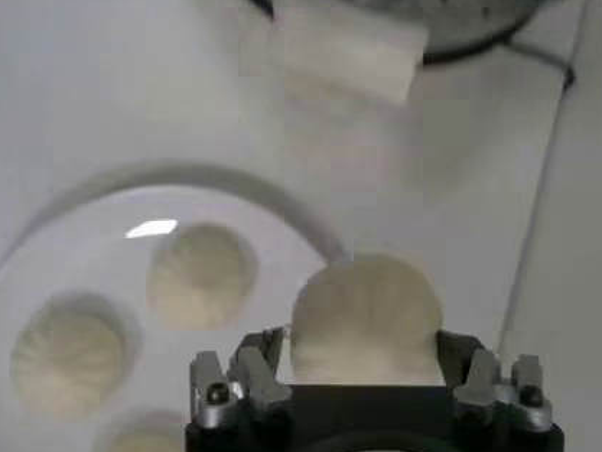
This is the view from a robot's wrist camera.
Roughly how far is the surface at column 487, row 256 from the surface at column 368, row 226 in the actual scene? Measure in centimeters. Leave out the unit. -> 13.2
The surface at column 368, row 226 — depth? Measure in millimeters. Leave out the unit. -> 457
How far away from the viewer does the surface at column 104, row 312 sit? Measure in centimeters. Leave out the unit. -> 40.5
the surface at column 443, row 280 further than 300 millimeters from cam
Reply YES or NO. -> YES.
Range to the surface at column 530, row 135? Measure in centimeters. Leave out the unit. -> 49.3
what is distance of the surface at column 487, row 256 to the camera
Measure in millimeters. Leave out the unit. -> 479
